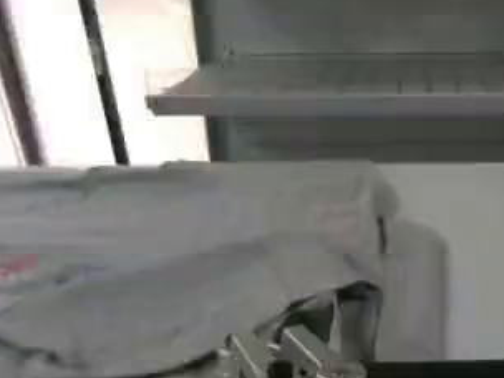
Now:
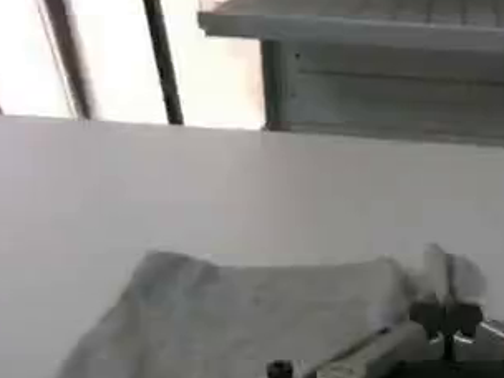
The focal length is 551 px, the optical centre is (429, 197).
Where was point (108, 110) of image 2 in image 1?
hidden
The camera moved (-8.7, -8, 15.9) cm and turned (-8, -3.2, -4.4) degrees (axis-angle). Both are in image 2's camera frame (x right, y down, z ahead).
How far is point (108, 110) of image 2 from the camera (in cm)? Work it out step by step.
In image 1: hidden, so can't triangulate
Depth by eye: about 168.1 cm
